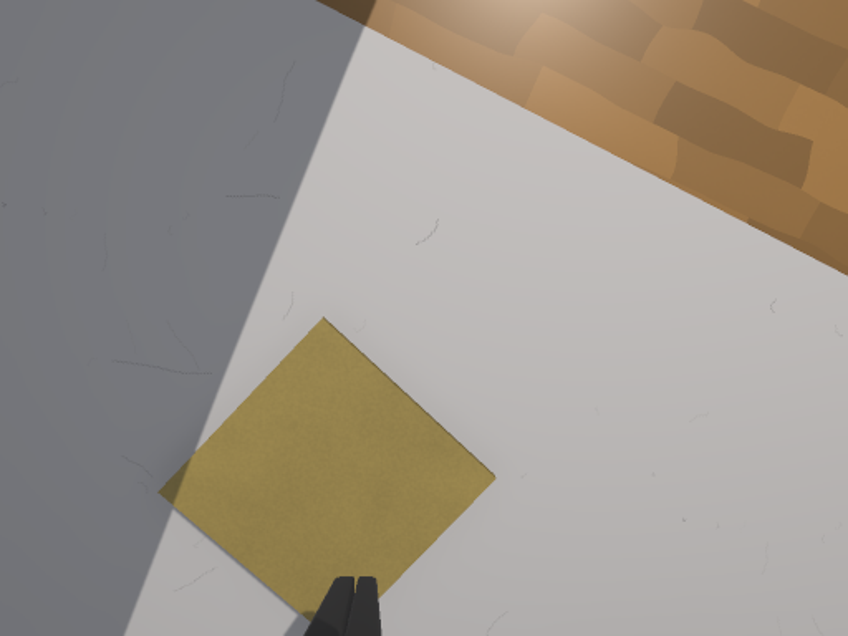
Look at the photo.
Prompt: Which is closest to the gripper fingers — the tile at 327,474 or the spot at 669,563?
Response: the tile at 327,474

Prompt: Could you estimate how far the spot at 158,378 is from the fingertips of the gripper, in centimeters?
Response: 6.4 cm

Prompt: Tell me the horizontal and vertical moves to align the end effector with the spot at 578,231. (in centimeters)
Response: right 4.5 cm; up 5.9 cm

